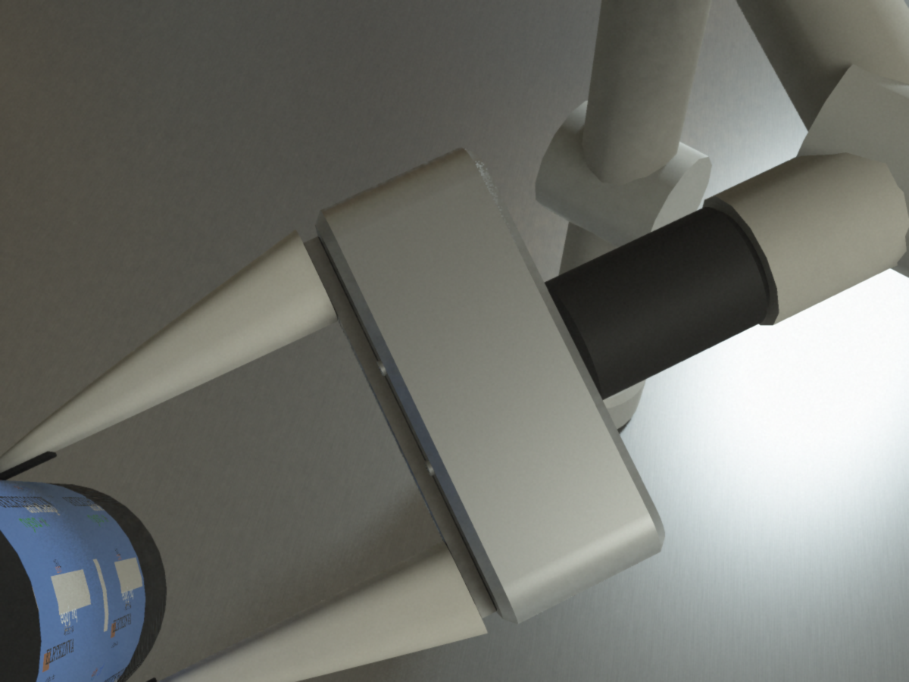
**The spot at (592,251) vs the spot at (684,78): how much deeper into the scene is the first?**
The distance from the camera to the spot at (592,251) minus the distance to the spot at (684,78) comes out to 0.088 metres.

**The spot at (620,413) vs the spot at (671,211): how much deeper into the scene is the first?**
The distance from the camera to the spot at (620,413) minus the distance to the spot at (671,211) comes out to 0.115 metres.

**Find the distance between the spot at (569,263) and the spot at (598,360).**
Straight-line distance, the spot at (569,263) to the spot at (598,360): 0.275 metres.

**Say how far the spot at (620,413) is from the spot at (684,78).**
A straight line from the spot at (620,413) to the spot at (684,78) would be 0.235 metres long.

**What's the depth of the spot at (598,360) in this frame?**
The spot at (598,360) lies at roughly 0.360 metres from the camera.

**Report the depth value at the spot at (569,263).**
The camera sees the spot at (569,263) at a depth of 0.631 metres.

